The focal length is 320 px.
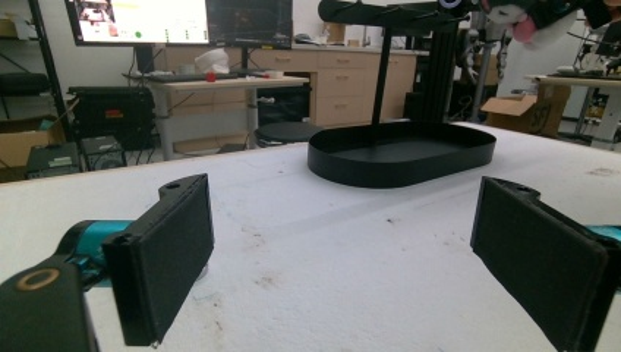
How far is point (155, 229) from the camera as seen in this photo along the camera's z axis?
0.064m

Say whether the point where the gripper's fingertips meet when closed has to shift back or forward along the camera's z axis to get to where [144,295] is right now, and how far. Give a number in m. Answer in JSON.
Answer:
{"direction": "back", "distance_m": 0.053}

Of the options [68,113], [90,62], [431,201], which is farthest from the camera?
[90,62]

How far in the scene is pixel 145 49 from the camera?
5.064 feet

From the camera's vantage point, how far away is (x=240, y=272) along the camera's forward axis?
0.673 feet

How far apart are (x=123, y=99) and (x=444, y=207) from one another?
8.317 feet

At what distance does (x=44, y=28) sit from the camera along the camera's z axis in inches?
82.29

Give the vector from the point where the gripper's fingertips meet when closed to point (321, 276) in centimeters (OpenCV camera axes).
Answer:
(-0.3, 5.7, 9.1)

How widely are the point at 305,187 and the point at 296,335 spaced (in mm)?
193

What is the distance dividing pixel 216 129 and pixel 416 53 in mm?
2471

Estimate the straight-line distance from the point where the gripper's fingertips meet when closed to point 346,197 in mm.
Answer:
209

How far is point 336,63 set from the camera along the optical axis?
2.937 m

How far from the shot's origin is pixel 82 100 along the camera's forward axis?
7.056ft

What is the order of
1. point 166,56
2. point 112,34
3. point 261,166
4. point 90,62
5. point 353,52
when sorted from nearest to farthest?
point 261,166
point 112,34
point 166,56
point 90,62
point 353,52

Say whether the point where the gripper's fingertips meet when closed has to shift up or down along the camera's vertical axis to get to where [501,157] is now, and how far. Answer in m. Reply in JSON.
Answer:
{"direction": "up", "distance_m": 0.035}

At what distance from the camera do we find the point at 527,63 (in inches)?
143.12

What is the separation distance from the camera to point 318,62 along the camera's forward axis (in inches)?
111.24

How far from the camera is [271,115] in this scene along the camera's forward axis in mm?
2750

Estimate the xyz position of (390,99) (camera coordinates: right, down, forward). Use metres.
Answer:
(0.842, -0.817, 3.370)

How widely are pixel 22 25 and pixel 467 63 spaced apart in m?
3.649

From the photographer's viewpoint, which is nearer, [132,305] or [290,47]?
[132,305]

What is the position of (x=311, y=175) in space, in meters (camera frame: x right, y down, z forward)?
(0.000, -0.001, 0.372)

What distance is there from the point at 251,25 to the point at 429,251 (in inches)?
74.08

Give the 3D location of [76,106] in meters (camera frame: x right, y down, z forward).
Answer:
(-1.590, -0.474, 2.142)

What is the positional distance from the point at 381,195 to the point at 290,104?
8.539ft

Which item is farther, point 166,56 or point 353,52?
point 353,52

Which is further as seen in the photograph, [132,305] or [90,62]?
[90,62]
